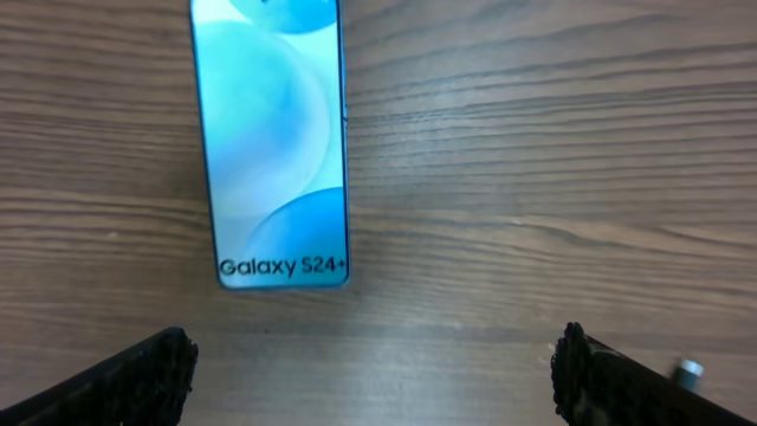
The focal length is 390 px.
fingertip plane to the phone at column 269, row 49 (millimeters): 139
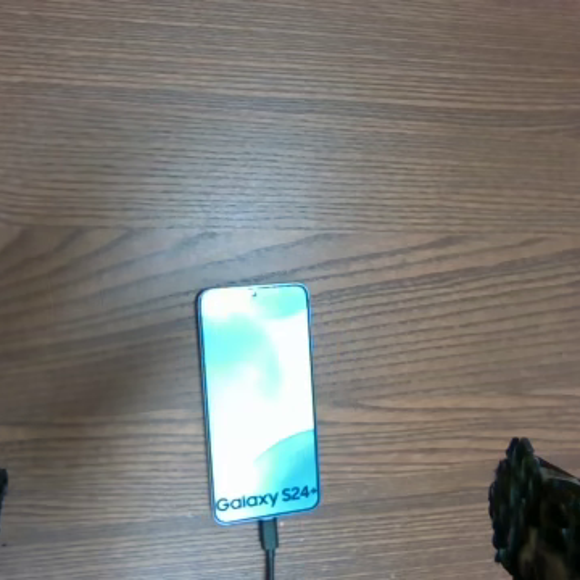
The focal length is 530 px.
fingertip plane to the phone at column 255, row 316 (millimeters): 234
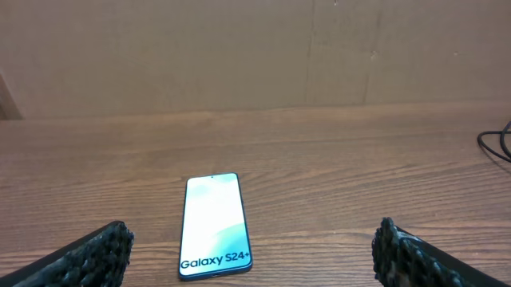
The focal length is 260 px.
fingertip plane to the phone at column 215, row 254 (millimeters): 120
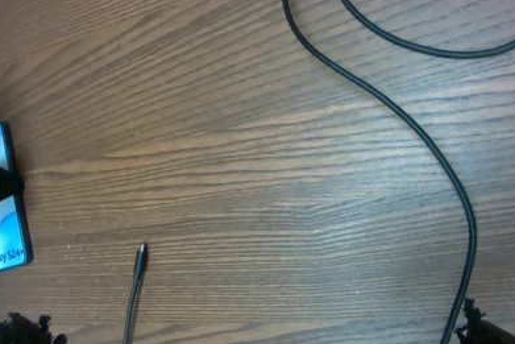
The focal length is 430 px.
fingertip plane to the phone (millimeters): 319
